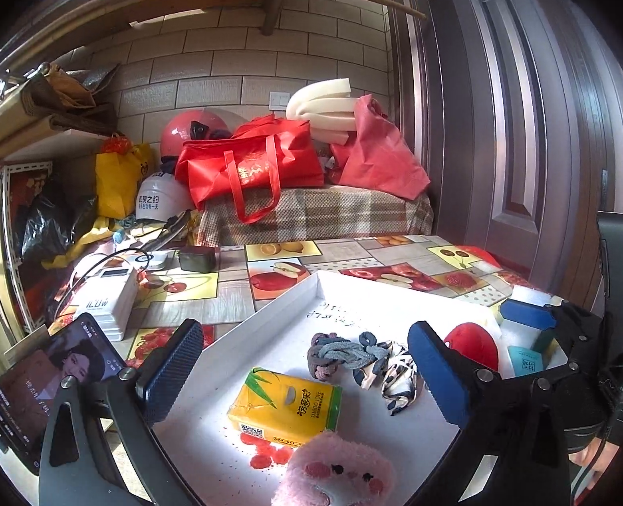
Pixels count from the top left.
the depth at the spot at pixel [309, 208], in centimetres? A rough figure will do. 69
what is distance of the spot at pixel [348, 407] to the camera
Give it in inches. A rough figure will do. 7
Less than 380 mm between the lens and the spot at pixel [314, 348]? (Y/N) Y
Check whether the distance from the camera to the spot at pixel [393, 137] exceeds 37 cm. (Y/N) Y
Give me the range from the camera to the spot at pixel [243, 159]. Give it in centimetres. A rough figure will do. 61
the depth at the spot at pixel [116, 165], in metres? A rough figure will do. 0.54
